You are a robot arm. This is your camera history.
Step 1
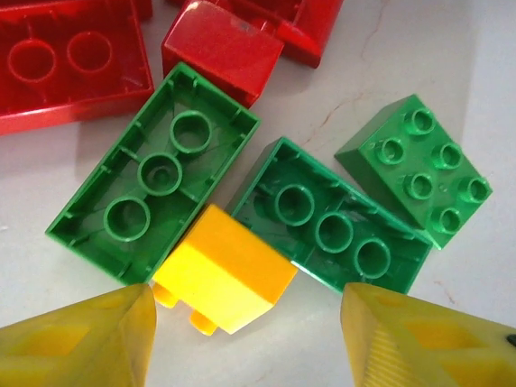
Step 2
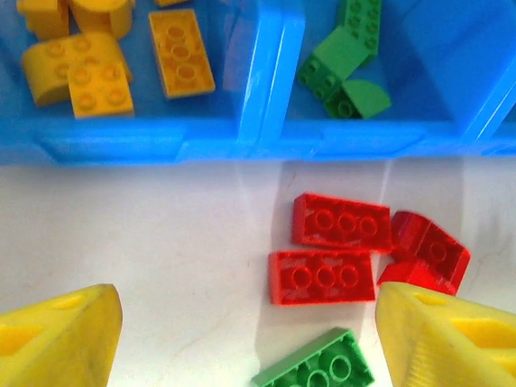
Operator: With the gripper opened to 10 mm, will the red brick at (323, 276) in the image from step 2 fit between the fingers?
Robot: Nope.
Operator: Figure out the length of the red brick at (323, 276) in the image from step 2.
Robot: I'd put the red brick at (323, 276) in the image from step 2 at 67 mm.
